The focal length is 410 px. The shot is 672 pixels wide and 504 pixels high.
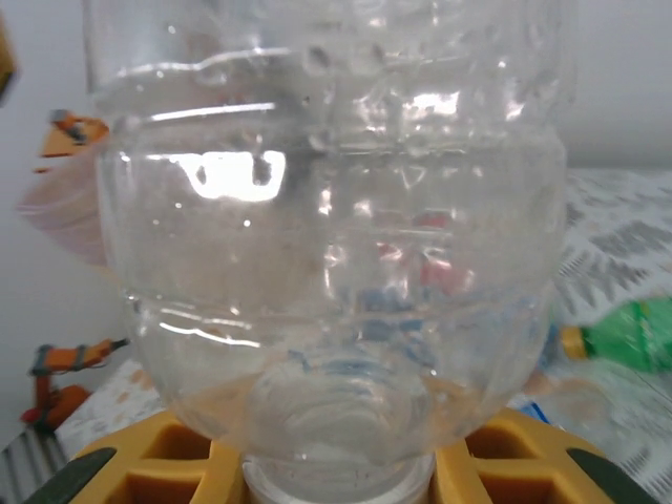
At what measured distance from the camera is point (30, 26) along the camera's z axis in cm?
61.1

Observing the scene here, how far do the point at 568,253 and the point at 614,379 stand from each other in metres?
0.161

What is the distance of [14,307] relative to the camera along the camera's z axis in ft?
2.137

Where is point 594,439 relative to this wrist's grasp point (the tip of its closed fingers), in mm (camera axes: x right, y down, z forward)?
(208, 118, 238)

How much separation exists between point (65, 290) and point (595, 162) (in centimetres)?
86.7

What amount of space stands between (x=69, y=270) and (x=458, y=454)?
792mm

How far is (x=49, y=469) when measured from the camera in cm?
58.9

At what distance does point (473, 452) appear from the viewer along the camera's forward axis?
2.61 inches

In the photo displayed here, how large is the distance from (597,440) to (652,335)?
94 millimetres

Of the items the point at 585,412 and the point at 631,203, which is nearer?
the point at 585,412

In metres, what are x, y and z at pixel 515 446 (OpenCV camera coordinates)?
(0.028, 0.030, 0.064)

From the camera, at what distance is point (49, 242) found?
26.44 inches

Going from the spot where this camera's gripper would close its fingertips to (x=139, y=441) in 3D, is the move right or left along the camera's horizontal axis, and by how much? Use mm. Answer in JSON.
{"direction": "left", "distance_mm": 32}

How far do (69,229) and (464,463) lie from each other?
478mm

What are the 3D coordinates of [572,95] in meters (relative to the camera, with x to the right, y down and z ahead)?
(0.318, -0.211, 0.554)

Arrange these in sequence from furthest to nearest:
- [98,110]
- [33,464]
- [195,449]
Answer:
[98,110], [33,464], [195,449]

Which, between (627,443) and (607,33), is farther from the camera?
(607,33)

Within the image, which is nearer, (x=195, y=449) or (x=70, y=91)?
(x=195, y=449)

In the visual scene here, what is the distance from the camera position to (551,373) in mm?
383

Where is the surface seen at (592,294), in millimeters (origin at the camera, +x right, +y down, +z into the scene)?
(263, 45, 423)

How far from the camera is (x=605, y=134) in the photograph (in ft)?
1.847

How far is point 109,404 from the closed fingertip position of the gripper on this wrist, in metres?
0.682

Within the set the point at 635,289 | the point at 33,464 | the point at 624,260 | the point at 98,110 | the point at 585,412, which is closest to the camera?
the point at 585,412

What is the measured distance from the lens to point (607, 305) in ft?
1.341

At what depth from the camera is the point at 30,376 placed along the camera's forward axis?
683mm

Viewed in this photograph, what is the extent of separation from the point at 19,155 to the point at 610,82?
2.753 feet

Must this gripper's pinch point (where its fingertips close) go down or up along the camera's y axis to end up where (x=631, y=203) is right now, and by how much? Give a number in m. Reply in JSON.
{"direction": "up", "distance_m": 0.091}
